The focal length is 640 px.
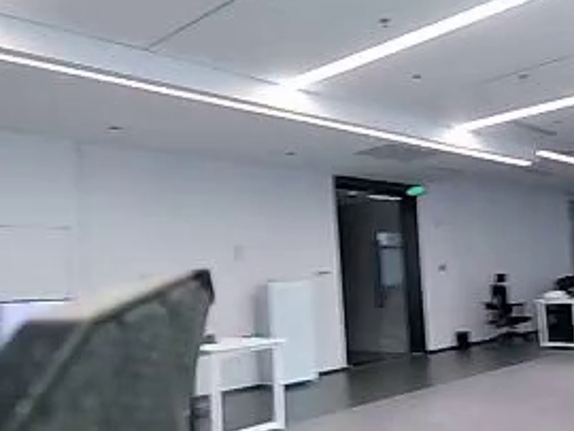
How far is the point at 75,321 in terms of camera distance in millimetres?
70

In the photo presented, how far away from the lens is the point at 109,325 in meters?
0.071

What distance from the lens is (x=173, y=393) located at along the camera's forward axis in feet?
0.280

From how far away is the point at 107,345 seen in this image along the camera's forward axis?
0.070 metres
